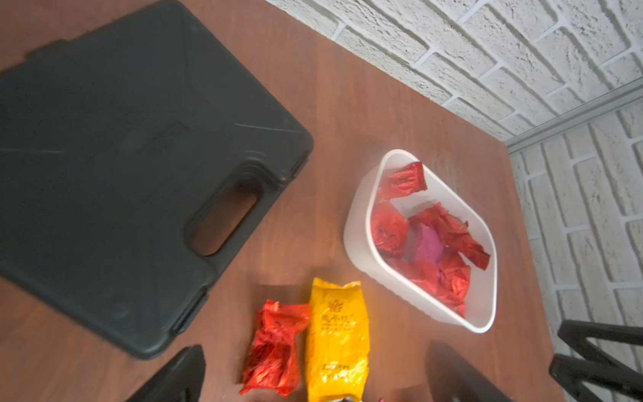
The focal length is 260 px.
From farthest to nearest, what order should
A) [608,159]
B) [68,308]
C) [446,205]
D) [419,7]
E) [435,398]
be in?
1. [608,159]
2. [419,7]
3. [446,205]
4. [68,308]
5. [435,398]

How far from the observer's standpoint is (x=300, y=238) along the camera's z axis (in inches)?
12.14

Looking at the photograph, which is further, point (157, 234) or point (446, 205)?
point (446, 205)

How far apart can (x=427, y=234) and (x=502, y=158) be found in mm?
458

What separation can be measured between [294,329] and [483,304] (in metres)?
0.292

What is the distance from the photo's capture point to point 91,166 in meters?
0.171

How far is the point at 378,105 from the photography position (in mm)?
466

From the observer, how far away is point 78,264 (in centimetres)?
15.4

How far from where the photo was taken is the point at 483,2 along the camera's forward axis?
1.374ft

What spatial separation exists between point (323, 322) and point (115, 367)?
17.6 cm

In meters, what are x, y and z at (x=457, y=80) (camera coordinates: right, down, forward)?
(0.286, -0.238, 0.550)

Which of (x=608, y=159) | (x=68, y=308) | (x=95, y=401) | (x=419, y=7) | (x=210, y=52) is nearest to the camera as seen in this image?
(x=68, y=308)

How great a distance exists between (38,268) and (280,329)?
0.564 ft

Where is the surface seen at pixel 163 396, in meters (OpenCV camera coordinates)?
(-0.043, 0.050, 0.067)

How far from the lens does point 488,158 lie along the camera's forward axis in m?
0.629

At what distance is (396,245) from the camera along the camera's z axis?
1.153 feet

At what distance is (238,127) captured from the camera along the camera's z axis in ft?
0.767

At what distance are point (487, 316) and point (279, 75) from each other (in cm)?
42.7

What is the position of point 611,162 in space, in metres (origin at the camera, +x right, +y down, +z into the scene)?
(0.644, -0.081, 0.581)

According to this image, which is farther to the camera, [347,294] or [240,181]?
[347,294]

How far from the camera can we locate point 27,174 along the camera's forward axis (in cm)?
15.3

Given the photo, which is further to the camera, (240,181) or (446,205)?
(446,205)
